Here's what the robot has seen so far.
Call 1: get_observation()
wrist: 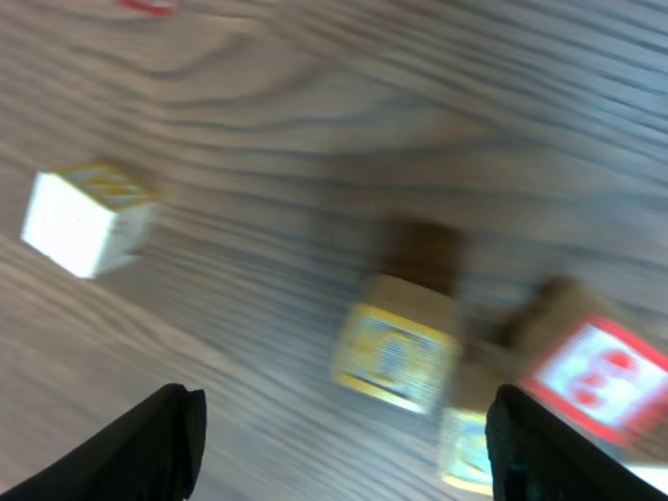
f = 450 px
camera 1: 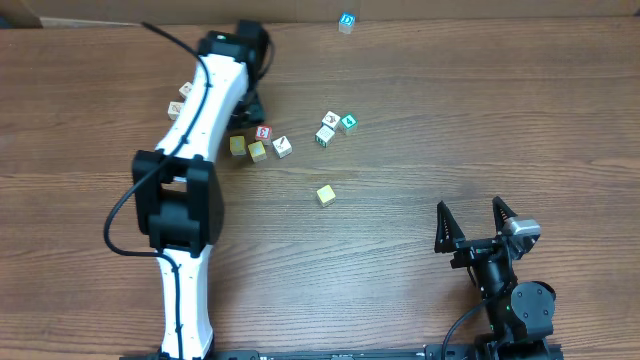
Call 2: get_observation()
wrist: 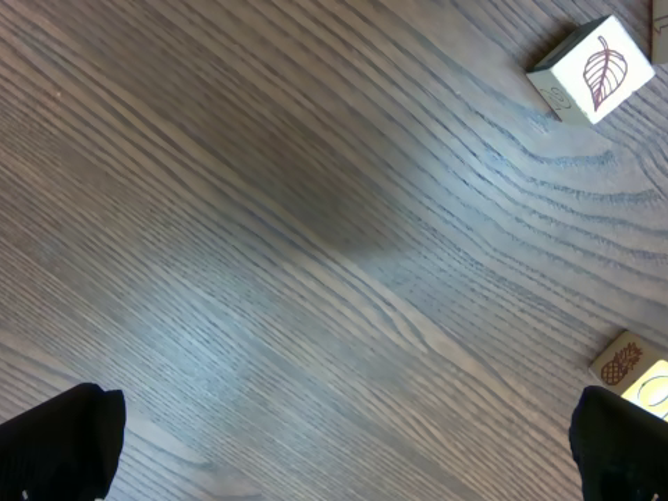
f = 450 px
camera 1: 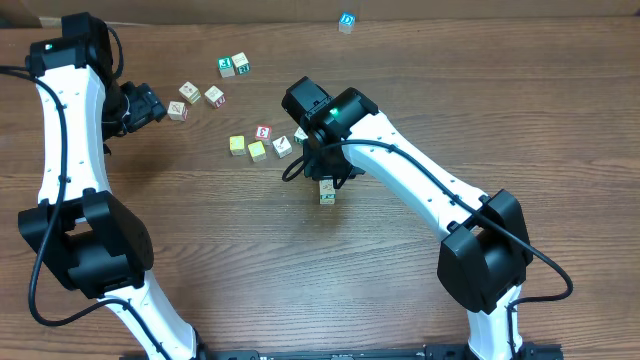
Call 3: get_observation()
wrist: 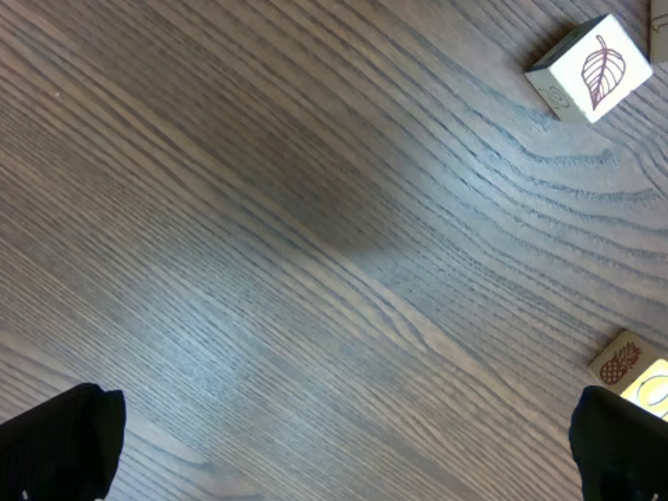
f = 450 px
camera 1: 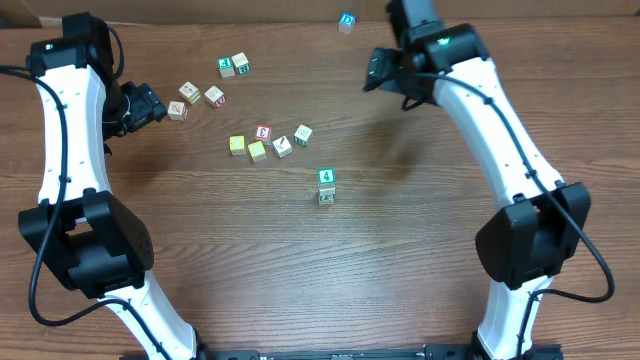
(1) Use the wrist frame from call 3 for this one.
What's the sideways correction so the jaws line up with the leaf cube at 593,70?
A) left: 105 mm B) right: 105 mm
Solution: B
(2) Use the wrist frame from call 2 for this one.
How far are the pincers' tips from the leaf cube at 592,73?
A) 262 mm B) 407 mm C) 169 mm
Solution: C
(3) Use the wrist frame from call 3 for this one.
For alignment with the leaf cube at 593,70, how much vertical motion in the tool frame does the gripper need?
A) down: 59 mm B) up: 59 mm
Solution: B
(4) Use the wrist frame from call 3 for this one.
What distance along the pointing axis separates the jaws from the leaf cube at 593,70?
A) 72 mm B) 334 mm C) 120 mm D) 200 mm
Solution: C
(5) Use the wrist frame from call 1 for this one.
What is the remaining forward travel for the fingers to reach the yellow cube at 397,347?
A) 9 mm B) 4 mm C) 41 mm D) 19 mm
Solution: C
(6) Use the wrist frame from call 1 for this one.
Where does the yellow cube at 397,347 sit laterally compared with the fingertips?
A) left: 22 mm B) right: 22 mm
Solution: B
